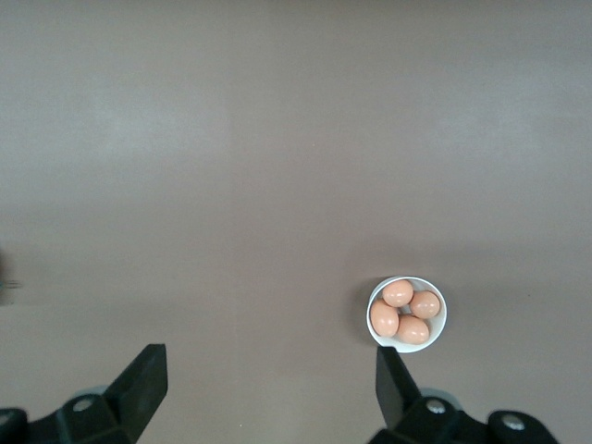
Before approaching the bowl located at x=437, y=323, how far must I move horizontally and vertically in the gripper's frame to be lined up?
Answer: It's 22.3 centimetres to the right and 13.3 centimetres down.
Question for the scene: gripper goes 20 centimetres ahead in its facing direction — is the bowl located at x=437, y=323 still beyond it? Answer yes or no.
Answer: yes
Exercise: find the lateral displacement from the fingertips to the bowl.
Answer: Estimate: 22.3 centimetres to the right.
